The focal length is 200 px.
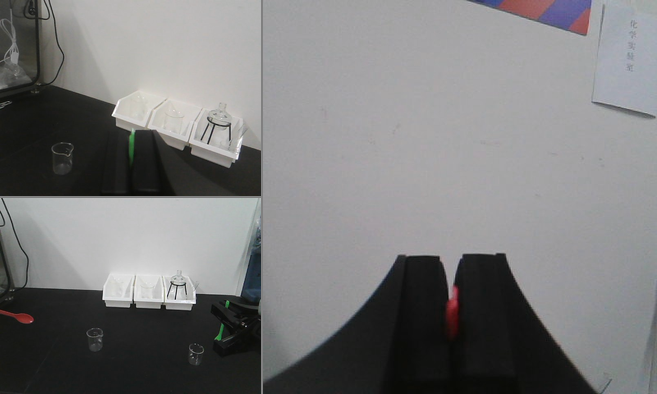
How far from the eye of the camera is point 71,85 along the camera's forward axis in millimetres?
1224

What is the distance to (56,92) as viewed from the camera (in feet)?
3.864

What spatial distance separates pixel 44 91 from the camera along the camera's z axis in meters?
1.179

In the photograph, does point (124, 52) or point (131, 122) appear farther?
point (124, 52)

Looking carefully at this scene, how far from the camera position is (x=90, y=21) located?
41.68 inches

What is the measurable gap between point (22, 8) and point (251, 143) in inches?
46.39

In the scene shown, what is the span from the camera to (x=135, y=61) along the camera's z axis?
98.8 centimetres

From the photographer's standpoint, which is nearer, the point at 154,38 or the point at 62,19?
the point at 154,38

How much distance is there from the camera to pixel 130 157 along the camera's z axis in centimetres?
9.4

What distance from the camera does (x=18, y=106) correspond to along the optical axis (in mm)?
955

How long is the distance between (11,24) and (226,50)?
95.7 centimetres

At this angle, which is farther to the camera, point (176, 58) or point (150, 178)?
point (176, 58)

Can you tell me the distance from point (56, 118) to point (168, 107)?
49.2 cm

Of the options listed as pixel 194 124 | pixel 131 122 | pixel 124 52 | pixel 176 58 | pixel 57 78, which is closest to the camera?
pixel 194 124

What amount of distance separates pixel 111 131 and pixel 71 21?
2.200ft

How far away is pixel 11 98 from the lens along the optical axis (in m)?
1.027

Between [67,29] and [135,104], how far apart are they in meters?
0.594

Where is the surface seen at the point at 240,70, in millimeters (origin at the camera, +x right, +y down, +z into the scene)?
(426, -86, 787)

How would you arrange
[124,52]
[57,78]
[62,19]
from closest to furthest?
[124,52]
[62,19]
[57,78]

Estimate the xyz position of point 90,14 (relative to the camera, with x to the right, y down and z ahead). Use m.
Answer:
(-0.203, -0.400, 1.046)

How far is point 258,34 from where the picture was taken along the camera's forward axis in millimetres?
734

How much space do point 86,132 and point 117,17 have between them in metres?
0.564

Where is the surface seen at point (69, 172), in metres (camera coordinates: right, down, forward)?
(-0.172, 0.229, 0.573)
